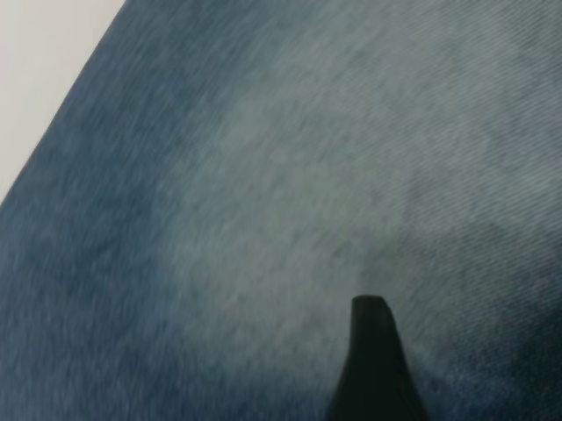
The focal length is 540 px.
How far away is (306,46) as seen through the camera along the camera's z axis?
6.09 inches

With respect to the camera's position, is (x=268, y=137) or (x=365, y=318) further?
(x=268, y=137)

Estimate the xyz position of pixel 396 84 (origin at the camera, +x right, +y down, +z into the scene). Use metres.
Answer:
(0.030, -0.036, 0.147)

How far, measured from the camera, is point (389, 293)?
0.139 metres

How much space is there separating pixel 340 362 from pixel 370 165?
5.3 centimetres

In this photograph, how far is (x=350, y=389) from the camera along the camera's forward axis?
0.284 feet

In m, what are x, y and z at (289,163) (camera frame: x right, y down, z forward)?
(0.001, -0.015, 0.152)

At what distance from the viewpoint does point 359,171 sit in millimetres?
147

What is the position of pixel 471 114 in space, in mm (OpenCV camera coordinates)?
(48, -27, 141)

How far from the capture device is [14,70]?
0.177 meters

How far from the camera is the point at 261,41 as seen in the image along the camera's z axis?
15.7 cm

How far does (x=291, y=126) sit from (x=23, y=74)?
92 millimetres

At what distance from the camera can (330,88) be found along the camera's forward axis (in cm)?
15.2

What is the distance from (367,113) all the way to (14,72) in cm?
11.6

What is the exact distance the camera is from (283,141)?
0.153 metres

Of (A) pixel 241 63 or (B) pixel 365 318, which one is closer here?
(B) pixel 365 318

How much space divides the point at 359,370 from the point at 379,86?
85 millimetres

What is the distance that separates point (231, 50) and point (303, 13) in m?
0.023

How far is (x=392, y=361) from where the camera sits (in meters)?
0.096
